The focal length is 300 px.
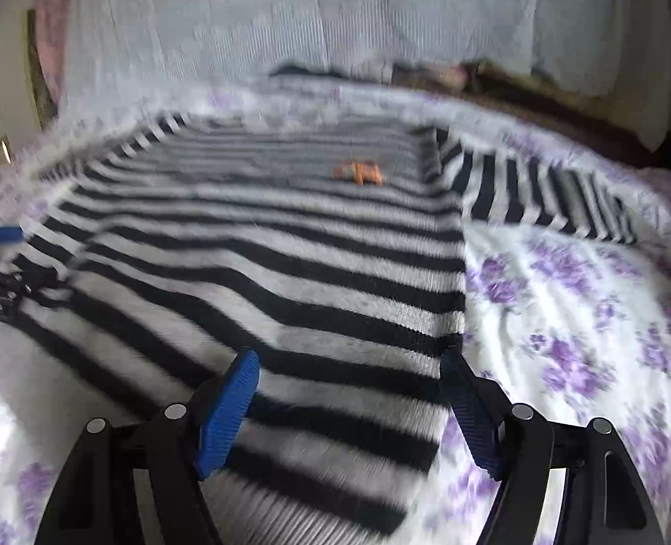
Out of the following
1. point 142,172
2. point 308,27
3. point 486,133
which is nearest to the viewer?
point 142,172

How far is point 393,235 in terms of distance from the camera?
0.190m

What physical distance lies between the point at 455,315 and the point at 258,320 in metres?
0.098

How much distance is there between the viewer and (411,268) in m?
0.168

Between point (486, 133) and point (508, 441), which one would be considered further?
point (486, 133)

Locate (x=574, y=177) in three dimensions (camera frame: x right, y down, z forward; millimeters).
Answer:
(273, -111, 255)

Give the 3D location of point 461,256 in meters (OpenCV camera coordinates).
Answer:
(0.079, -0.010, 0.178)

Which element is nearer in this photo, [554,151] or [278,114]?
[554,151]

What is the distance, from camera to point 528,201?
22.9cm

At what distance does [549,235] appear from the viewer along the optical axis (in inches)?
7.97

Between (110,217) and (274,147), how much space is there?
0.181 m

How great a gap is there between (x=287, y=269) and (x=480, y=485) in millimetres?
144

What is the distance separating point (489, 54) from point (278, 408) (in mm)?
660

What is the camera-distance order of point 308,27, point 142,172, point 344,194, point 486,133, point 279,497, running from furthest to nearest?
point 308,27
point 486,133
point 142,172
point 344,194
point 279,497

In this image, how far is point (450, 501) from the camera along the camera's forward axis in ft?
0.284

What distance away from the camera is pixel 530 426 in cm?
5.9

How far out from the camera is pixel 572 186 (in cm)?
24.3

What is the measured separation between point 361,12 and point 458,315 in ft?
2.138

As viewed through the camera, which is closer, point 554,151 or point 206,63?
point 554,151

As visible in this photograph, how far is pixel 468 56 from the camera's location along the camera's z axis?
1.456 feet

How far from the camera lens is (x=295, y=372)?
123mm

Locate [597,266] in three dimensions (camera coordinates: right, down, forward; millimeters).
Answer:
(212, -5, 177)

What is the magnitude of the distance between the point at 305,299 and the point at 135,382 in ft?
0.307
